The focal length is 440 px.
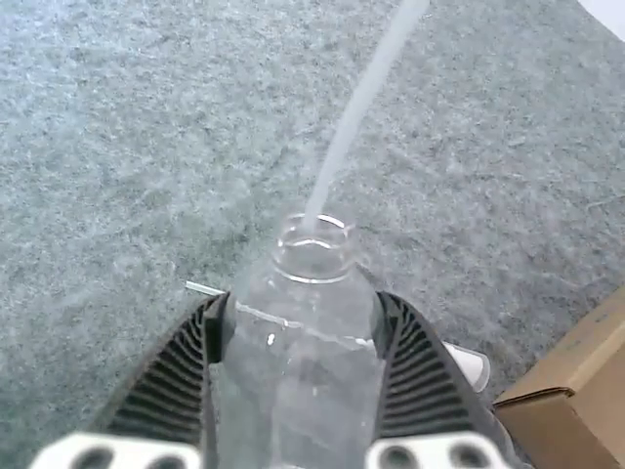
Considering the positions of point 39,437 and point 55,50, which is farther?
point 55,50

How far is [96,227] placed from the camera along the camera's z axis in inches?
8.36

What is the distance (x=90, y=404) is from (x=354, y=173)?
17.0 cm

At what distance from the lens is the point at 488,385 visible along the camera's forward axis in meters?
0.21

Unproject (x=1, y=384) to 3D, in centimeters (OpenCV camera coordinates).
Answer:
(-12.8, 6.0, 17.6)

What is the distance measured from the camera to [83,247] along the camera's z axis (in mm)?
207

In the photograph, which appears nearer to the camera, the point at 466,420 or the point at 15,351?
the point at 466,420

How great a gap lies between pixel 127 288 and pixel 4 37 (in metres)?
0.18

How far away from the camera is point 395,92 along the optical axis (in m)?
0.29

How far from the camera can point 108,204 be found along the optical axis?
0.22 meters

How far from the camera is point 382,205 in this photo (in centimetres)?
24.5

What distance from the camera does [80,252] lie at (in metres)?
0.21

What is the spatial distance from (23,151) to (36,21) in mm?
99

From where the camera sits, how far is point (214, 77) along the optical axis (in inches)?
10.51

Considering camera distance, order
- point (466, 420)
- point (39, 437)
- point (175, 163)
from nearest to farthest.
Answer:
point (466, 420), point (39, 437), point (175, 163)

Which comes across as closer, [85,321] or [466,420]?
[466,420]

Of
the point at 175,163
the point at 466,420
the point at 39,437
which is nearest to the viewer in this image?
the point at 466,420

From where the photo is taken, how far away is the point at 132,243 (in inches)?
8.32

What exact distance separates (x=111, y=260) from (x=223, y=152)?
81mm

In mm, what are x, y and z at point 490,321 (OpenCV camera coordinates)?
(85, 44, 223)

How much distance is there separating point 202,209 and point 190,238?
0.02m

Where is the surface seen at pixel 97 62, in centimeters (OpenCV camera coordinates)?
(-13.1, -10.2, 25.9)

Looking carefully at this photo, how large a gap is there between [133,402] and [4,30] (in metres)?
0.28
